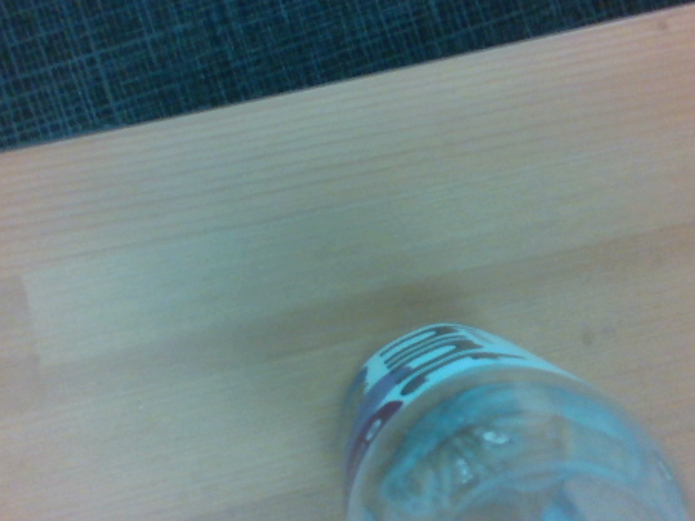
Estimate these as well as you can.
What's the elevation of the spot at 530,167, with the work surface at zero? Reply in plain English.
Its height is 0.0 centimeters.
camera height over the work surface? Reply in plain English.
It's 30.3 centimeters up.
